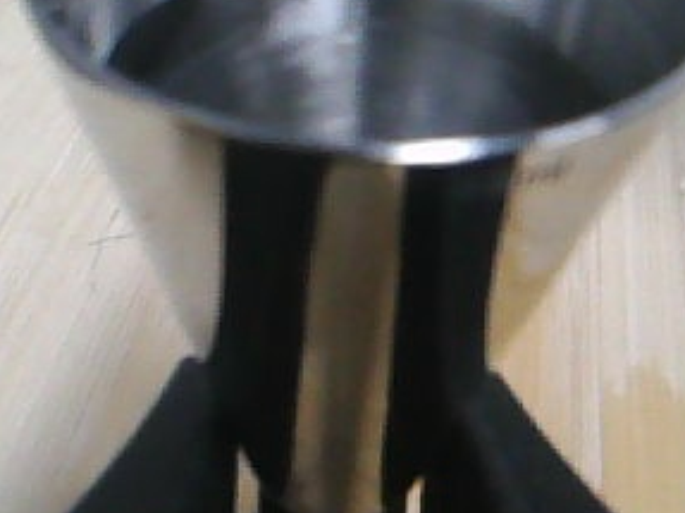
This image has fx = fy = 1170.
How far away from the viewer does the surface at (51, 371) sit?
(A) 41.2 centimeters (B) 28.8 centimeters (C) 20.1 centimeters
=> (C)
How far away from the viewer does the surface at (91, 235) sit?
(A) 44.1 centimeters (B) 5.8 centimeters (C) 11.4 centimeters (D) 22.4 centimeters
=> (D)
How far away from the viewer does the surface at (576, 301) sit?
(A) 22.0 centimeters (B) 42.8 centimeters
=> (A)
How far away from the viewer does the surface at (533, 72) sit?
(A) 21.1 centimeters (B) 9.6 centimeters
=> (B)
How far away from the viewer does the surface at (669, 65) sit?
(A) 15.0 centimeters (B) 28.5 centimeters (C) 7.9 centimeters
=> (C)
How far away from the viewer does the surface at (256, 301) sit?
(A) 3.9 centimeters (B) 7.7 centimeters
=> (B)
